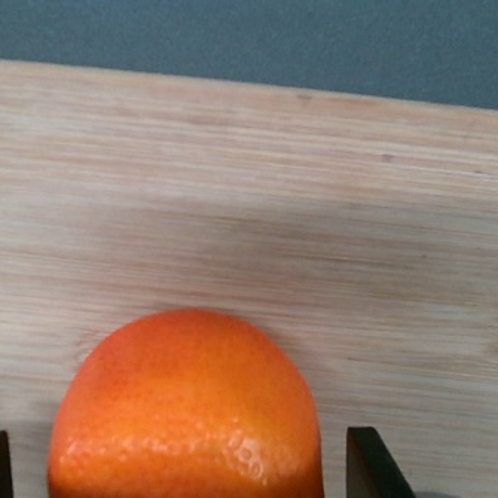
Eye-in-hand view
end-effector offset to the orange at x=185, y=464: 0 cm right; 2 cm up; 4 cm back
